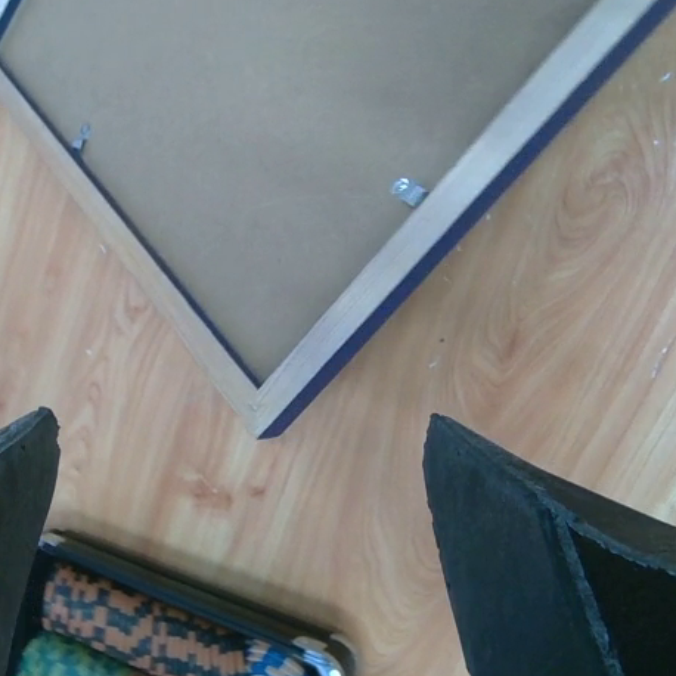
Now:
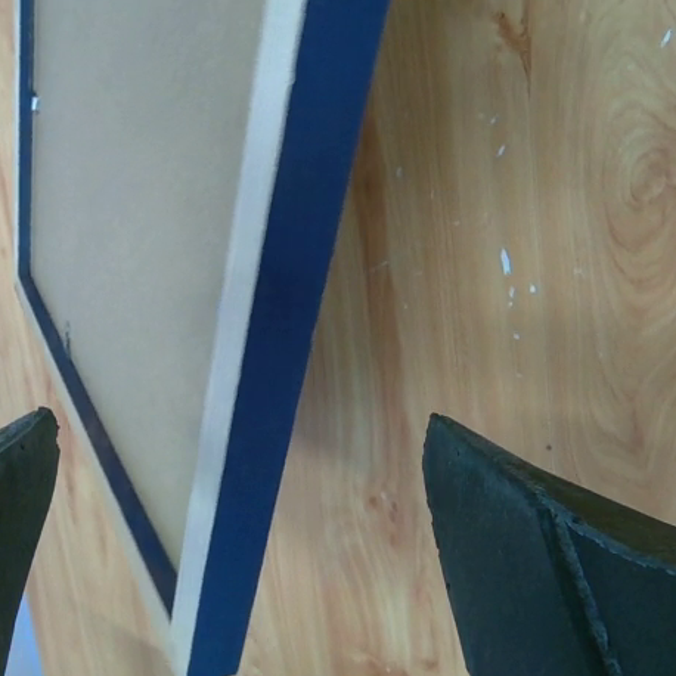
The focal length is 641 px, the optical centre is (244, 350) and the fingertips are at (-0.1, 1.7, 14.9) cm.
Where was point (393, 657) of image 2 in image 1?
[224, 481]
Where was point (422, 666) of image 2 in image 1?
[249, 492]
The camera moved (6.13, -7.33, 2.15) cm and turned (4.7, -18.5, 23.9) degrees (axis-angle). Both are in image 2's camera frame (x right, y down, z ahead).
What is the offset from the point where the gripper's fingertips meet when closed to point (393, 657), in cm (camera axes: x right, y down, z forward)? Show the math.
In image 1: (224, 481)
Lens distortion: small
Corrected for the turn = (224, 481) rotated by (-4.7, 18.5, -23.9) degrees = (505, 497)
Shift in y = 497 - 657 = -160 px
Pixels from centre = 497 - 350 = 147 px
Depth = (focal length · move down - pixels from centre · move ahead) / shift = (641 · (-7.33) - 147 · 2.15) / (-160) = (-4698.53 - 316.05) / (-160) = -5014.58 / (-160) = 31.3 cm
Right of the camera ≈ 7.4 cm
Down from the camera ≈ 15.2 cm
Offset = (right, down, depth) - fingertips = (7.4, 15.2, 31.3) - (-0.1, 1.7, 14.9) = (7.5, 13.5, 16.4) cm
Would closing now pinch that exact spot? no
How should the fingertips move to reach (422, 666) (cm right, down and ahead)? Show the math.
In image 1: (249, 492)
Lens distortion: small
Corrected for the turn = (249, 492) rotated by (-4.7, 18.5, -23.9) degrees = (537, 499)
Shift in y = 499 - 666 = -167 px
Pixels from centre = 499 - 350 = 149 px
Depth = (focal length · move down - pixels from centre · move ahead) / shift = (641 · (-7.33) - 149 · 2.15) / (-167) = (-4698.53 - 320.35) / (-167) = -5018.88 / (-167) = 30.1 cm
Right of the camera ≈ 8.5 cm
Down from the camera ≈ 15.0 cm
Offset = (right, down, depth) - fingertips = (8.5, 15.0, 30.1) - (-0.1, 1.7, 14.9) = (8.6, 13.3, 15.2) cm
Would closing now pinch that exact spot? no
